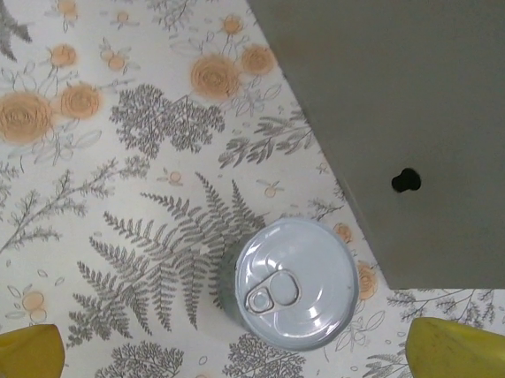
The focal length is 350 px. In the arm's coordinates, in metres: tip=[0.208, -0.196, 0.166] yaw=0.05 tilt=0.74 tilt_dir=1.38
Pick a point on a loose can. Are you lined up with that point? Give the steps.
Loose can: pixel (295, 283)
Going straight down, the gripper lands at: (186, 317)
Error right in the image ≈ 0.055 m
Error up in the image ≈ 0.020 m
Image right, in the arm's axes = (cos(yaw), sin(yaw)) = (cos(0.05), sin(0.05)) = (0.999, 0.050)
Image up, in the arm's axes = (-sin(yaw), cos(yaw)) = (-0.050, 0.999)
Move = error right * image right + error up * image up = 0.055 * (0.999, 0.050) + 0.020 * (-0.050, 0.999) = (0.054, 0.023) m
Goal = tip + move = (0.208, -0.196) + (0.054, 0.023) = (0.262, -0.173) m
Distance to move = sqrt(0.054^2 + 0.023^2) = 0.059 m
Lined up (within 0.02 m)? 0.059 >= 0.02, so no
